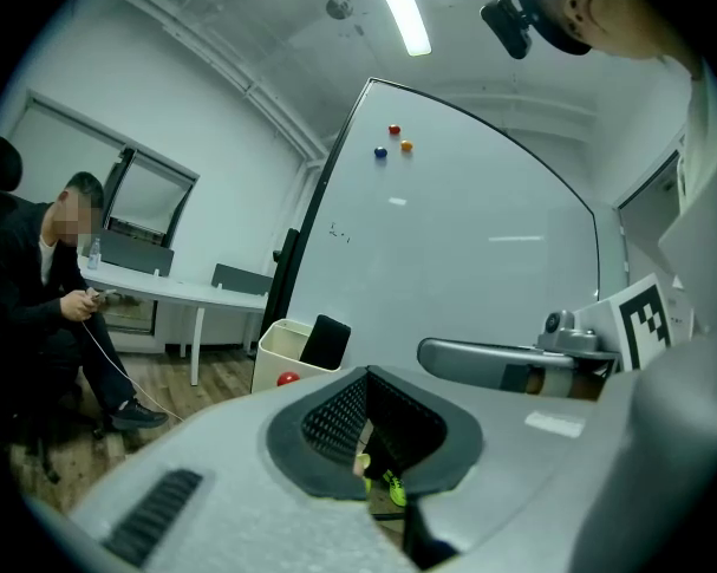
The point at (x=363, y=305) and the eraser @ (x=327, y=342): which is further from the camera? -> The point at (x=363, y=305).
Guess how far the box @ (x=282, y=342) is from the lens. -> 26.9 centimetres.
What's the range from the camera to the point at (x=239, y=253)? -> 186.2 centimetres.
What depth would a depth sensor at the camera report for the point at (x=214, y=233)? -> 155.2 centimetres.
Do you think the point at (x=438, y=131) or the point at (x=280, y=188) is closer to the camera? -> The point at (x=438, y=131).
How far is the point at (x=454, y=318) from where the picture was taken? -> 34.3 centimetres.
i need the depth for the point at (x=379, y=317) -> 33.3 centimetres.
